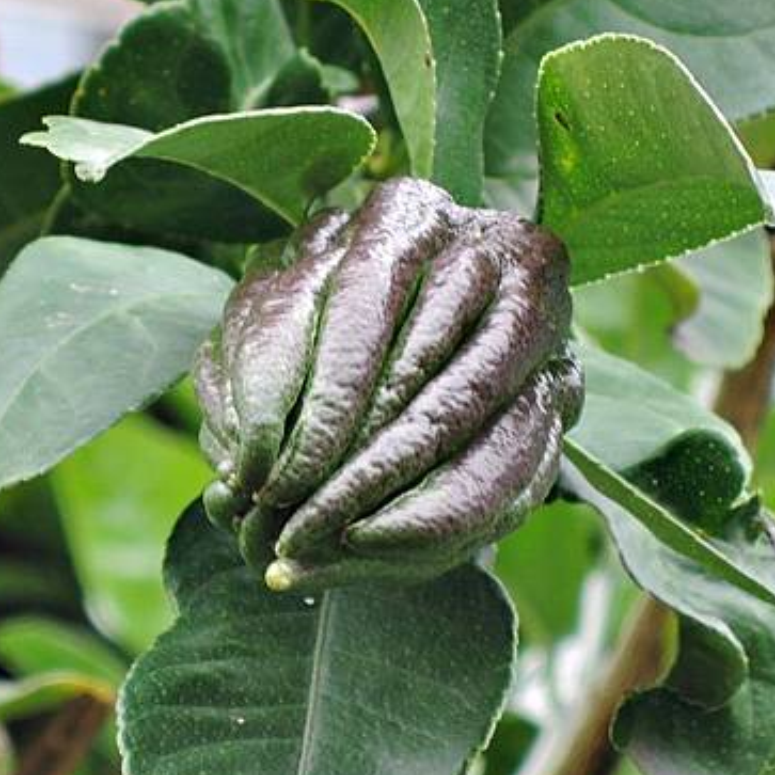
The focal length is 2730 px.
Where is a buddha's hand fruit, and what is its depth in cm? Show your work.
Pixel: (387, 389)
Edge pixels: (250, 564), (519, 218)
Size in pixels = sqrt((519 - 250)^2 + (564 - 218)^2) = 438 px
Actual size ≈ 6.2 cm
Distance from the camera = focal length * actual size / size in pixels = 2730 * 6.2 / 438 = 38.6 cm
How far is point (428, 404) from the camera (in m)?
0.38
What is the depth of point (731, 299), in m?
0.58
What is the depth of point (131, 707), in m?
0.42
